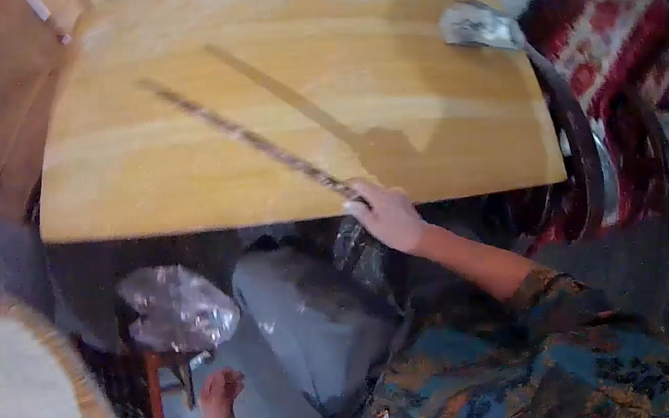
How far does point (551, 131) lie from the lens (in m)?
0.631

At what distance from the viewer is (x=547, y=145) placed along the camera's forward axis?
621 millimetres

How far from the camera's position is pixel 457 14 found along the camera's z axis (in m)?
0.635

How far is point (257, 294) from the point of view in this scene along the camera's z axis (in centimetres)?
51.1

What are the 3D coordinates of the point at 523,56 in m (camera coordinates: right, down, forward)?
(0.498, -0.376, 0.641)

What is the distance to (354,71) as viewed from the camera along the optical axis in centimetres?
57.1

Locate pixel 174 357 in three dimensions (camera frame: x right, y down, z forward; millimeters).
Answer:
(-511, 501, 865)

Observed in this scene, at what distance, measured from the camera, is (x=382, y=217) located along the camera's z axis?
1.387ft

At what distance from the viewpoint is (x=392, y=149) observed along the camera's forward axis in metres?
0.550

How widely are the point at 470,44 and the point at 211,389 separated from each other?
0.867 meters

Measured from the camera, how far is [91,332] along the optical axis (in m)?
0.773

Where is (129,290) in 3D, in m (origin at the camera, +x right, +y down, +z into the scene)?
(-0.615, 0.262, 0.795)

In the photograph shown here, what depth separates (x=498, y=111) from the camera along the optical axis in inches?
23.77
